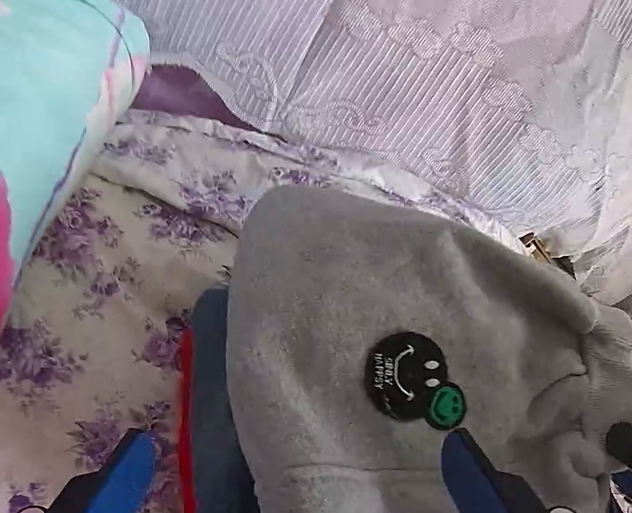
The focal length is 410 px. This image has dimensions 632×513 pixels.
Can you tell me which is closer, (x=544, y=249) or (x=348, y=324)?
(x=348, y=324)

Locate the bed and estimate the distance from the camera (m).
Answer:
[87, 301], 0.230 m

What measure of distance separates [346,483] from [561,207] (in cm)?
45.0

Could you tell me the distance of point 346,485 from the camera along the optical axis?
0.397ft

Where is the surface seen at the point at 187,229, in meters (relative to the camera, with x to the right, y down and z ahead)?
(-0.098, -0.022, 0.306)

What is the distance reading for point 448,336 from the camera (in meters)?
0.17

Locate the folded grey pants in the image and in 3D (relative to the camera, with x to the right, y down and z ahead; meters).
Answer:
(367,436), at (0.020, 0.065, 0.139)

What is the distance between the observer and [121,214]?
0.28 metres

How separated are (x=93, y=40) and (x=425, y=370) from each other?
11.13 inches

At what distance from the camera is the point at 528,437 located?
0.15m

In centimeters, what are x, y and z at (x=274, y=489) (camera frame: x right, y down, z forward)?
(-1.3, 7.4, 11.5)

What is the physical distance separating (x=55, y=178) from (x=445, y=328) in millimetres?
212

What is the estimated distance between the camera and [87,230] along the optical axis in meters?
0.26

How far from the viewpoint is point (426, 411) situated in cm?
15.1

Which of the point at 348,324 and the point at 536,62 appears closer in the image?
the point at 348,324

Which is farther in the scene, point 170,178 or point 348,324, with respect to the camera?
point 170,178

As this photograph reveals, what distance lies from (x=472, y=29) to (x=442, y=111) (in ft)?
0.30

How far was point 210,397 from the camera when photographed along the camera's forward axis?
178 millimetres

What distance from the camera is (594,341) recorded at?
183 millimetres
